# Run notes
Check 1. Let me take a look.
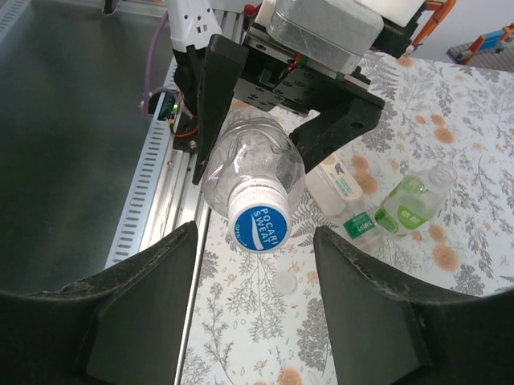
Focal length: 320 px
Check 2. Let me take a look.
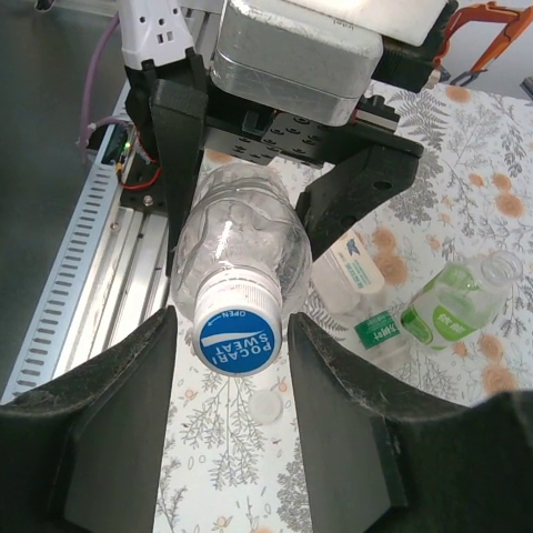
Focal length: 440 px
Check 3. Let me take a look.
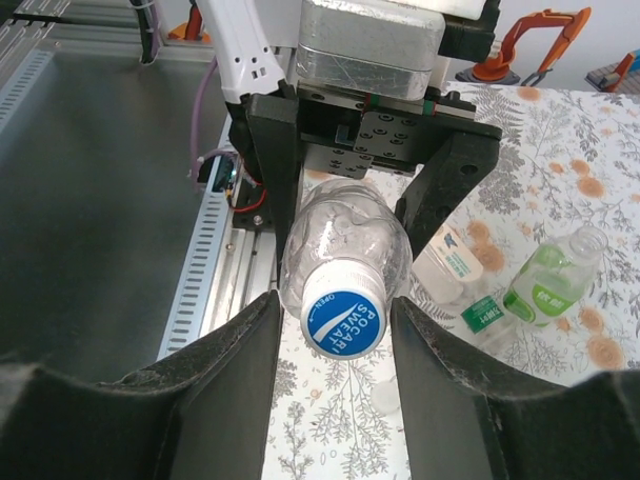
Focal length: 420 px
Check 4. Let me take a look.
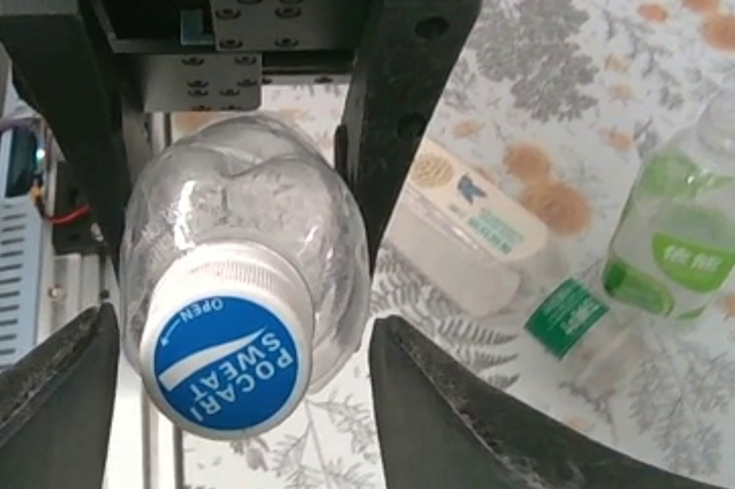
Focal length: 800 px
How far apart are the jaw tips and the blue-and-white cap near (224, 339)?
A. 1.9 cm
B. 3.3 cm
A
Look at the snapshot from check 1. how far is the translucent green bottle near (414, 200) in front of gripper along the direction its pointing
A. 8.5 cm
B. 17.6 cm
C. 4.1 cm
B
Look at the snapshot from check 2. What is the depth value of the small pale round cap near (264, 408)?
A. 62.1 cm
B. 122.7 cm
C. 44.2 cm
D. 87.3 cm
C
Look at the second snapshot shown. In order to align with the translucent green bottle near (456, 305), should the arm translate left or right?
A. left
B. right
B
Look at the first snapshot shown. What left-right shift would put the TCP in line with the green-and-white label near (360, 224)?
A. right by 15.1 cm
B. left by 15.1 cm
A
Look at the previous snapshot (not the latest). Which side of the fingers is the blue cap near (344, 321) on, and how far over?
Right by 0.4 cm.
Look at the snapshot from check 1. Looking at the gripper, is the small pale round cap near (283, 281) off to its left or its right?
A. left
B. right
B
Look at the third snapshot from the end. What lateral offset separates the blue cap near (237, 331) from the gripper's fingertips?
Right by 0.2 cm.
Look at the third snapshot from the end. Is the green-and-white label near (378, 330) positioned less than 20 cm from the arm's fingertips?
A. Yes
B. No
B
